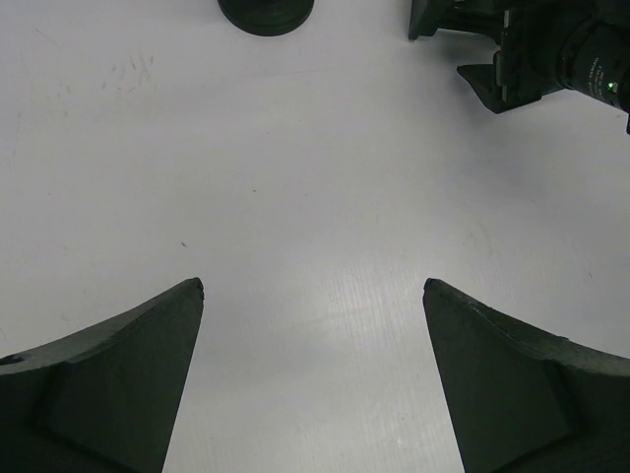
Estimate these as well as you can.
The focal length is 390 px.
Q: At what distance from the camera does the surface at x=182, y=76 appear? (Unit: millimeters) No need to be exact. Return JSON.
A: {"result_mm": 409}
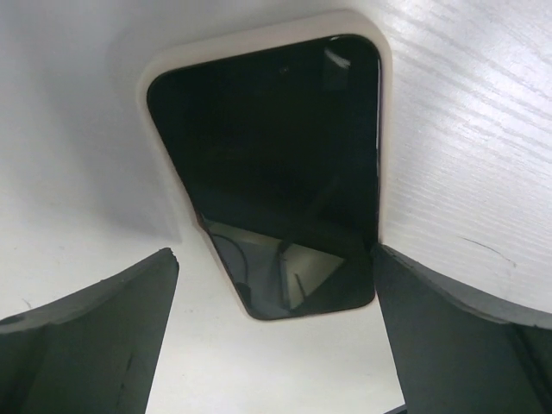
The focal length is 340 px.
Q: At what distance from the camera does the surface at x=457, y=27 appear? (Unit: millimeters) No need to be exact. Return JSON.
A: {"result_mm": 100}
